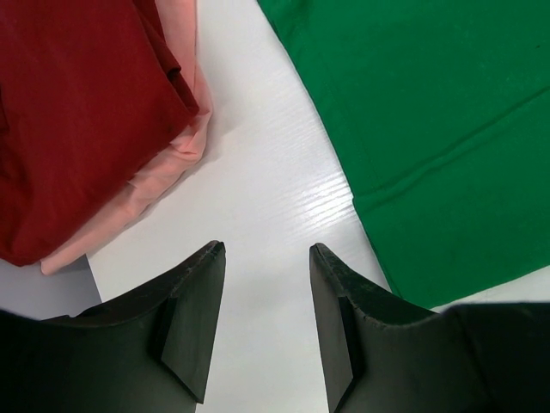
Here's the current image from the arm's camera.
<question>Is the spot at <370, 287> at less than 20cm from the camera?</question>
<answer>Yes.</answer>
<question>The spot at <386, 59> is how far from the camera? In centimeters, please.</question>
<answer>21.8cm.</answer>
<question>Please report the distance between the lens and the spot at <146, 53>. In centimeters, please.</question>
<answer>21.4cm.</answer>
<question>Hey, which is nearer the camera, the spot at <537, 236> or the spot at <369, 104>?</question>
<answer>The spot at <537, 236>.</answer>
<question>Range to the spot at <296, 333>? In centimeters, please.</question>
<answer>25.1cm.</answer>
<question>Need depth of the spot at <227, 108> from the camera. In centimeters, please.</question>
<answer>26.8cm.</answer>
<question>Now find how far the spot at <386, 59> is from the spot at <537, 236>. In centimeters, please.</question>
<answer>13.9cm.</answer>
